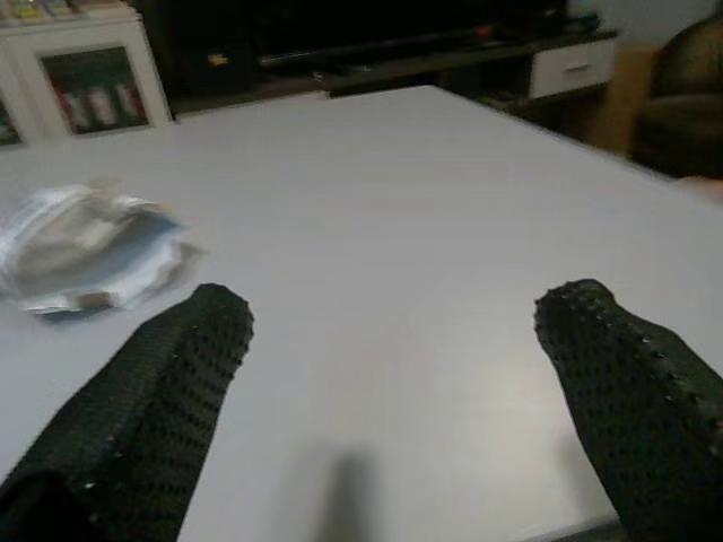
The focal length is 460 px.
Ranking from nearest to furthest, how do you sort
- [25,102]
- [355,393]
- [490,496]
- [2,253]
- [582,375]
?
[582,375] → [490,496] → [355,393] → [2,253] → [25,102]

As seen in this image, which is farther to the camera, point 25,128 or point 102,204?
point 25,128

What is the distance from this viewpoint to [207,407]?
81mm

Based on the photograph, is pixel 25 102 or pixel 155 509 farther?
pixel 25 102

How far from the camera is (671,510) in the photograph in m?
0.06

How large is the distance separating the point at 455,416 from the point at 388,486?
0.04 m

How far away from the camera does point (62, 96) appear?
1.34 m

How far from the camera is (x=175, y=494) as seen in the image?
6.9 centimetres

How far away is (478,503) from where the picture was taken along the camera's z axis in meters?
0.13

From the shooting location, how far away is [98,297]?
9.31 inches

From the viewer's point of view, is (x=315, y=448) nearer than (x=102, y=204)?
Yes

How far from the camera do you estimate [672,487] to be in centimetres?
6.4

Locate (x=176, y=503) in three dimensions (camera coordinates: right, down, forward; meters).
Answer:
(-0.029, 0.036, 0.070)

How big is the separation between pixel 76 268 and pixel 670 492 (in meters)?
0.27

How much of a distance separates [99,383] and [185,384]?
0.01m

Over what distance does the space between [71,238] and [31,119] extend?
1412 millimetres

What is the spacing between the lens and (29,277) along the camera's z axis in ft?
0.77

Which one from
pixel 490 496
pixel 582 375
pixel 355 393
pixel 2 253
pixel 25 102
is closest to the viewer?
pixel 582 375

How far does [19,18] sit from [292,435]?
1.81 meters

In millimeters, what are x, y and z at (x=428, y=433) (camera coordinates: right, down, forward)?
(22, 55, 152)

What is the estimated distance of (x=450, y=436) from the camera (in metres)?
0.15

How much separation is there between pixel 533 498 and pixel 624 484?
0.199 ft

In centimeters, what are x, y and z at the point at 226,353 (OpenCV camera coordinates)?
(-2.7, 1.7, 8.9)
